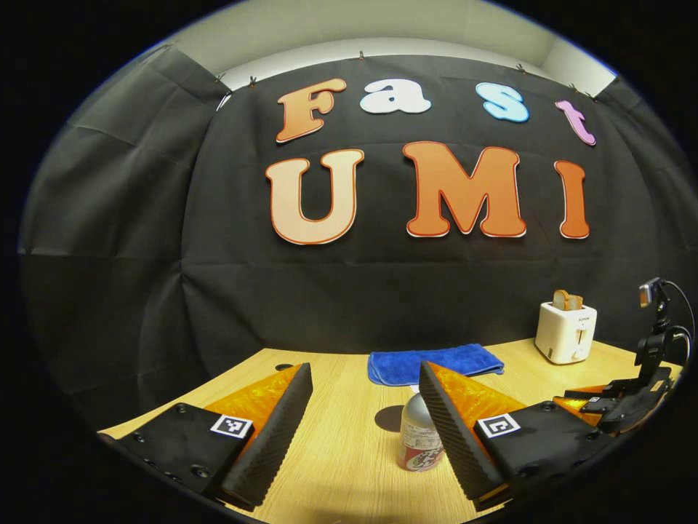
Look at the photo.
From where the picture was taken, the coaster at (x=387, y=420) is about 29.5 centimeters away.
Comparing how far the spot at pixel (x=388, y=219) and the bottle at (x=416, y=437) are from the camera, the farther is the spot at pixel (x=388, y=219).
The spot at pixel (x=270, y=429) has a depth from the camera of 6.6 centimeters.
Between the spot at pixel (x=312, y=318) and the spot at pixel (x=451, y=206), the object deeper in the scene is the spot at pixel (x=312, y=318).
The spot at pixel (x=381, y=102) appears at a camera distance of 58.8 centimeters.
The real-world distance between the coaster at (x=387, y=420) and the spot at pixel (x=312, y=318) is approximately 37.4 centimeters.
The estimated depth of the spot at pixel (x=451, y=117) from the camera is 53.6 centimeters.
